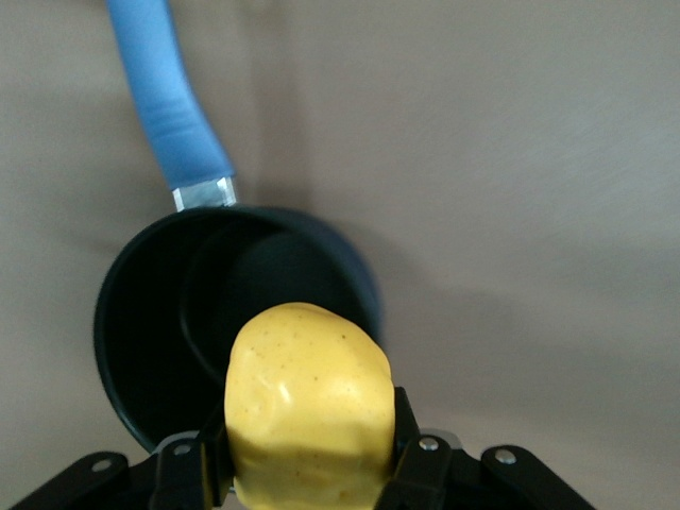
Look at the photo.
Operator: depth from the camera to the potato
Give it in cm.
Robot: 11.8
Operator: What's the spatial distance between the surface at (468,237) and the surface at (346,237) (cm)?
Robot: 8.4
